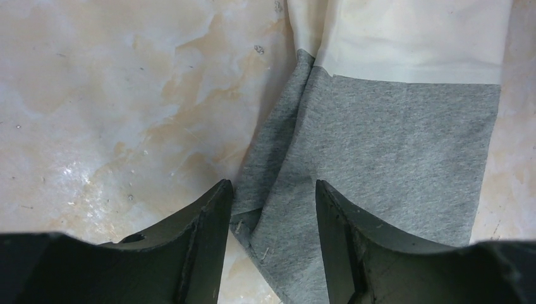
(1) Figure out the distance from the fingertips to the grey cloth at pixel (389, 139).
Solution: 82 mm
